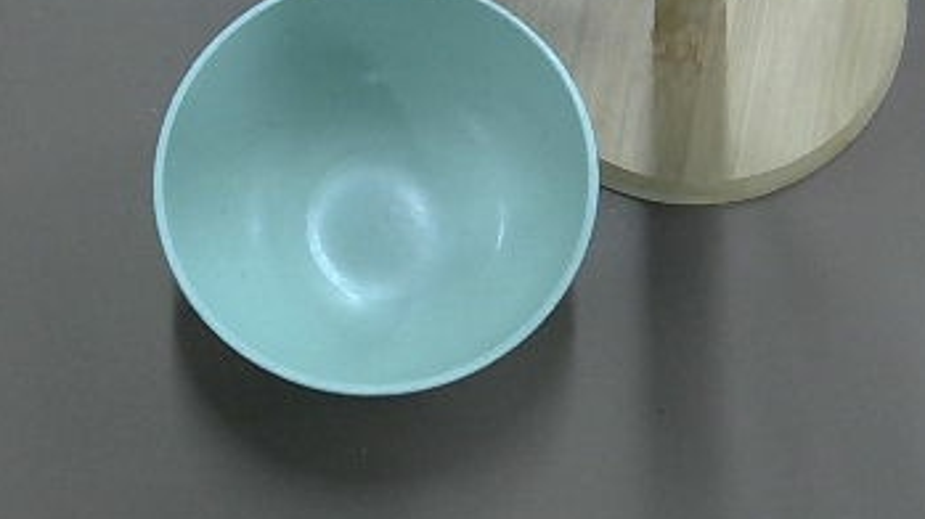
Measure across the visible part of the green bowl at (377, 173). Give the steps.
Physical size ≈ 13.4 cm
Edge pixels: (155, 182), (597, 182)
Size in the image = 597 − 155 = 442 px
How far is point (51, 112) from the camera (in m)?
0.439
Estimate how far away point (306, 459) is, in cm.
40.9
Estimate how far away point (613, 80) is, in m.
0.422
